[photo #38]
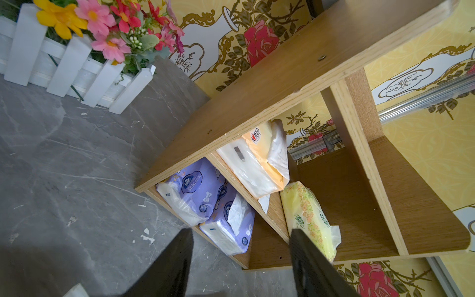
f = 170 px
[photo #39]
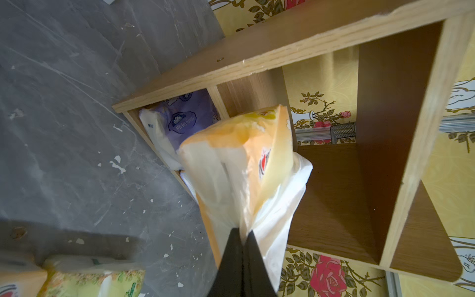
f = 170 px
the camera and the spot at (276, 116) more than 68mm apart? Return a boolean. true
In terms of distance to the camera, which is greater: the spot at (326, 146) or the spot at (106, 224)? the spot at (326, 146)
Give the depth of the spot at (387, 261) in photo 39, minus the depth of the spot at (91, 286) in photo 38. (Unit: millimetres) 31mm
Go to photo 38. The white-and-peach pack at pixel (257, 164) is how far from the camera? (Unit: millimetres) approximately 209mm
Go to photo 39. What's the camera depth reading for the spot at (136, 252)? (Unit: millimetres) approximately 245mm
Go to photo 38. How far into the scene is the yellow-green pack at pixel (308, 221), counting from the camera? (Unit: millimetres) approximately 274mm
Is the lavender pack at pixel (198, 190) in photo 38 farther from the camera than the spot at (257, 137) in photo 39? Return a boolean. true
